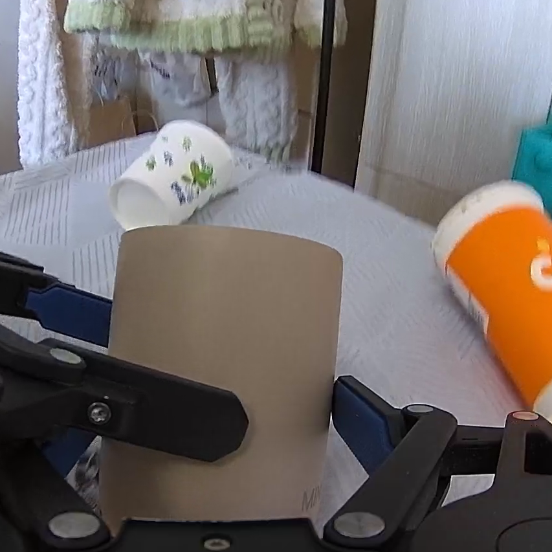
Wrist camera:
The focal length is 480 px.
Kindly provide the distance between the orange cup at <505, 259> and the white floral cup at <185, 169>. 0.213 meters
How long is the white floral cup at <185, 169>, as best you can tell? 0.097 meters
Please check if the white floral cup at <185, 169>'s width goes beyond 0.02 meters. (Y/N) Y
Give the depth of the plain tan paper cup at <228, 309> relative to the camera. 0.113 meters
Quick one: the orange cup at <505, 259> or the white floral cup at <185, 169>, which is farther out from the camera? the white floral cup
